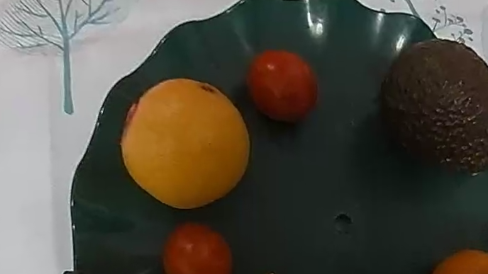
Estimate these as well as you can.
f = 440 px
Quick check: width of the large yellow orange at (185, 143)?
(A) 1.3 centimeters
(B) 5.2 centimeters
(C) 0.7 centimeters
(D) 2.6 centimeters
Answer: (B) 5.2 centimeters
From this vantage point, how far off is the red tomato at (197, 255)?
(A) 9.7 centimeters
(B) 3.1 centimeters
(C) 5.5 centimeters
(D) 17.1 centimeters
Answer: (D) 17.1 centimeters
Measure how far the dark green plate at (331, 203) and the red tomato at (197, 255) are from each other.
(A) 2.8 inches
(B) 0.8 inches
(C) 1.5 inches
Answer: (A) 2.8 inches
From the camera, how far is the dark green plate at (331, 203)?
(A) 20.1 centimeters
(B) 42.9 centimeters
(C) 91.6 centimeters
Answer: (A) 20.1 centimeters
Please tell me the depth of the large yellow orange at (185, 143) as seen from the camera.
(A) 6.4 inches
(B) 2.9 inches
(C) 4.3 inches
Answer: (A) 6.4 inches
